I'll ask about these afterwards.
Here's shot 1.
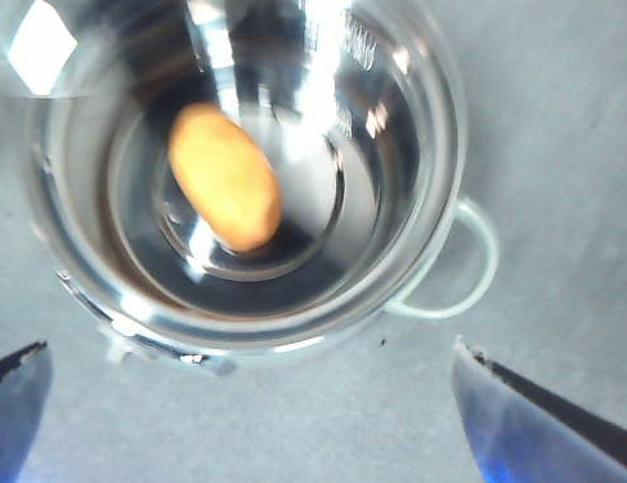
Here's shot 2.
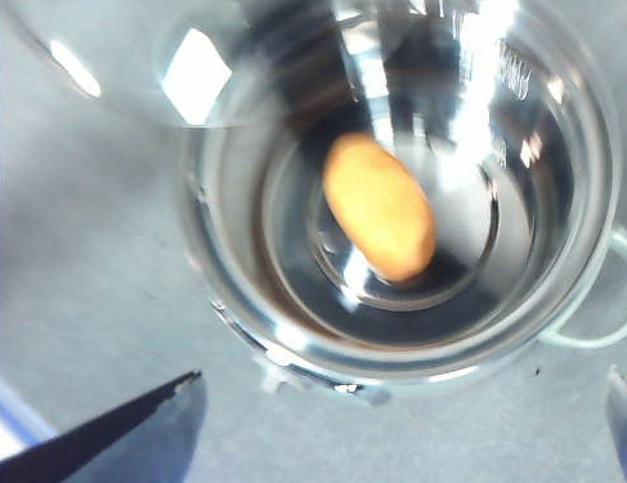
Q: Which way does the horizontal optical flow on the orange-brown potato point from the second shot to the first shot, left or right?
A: Left.
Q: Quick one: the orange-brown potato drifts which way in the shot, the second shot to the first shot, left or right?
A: Left.
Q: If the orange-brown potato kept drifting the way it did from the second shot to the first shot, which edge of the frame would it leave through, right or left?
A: Left.
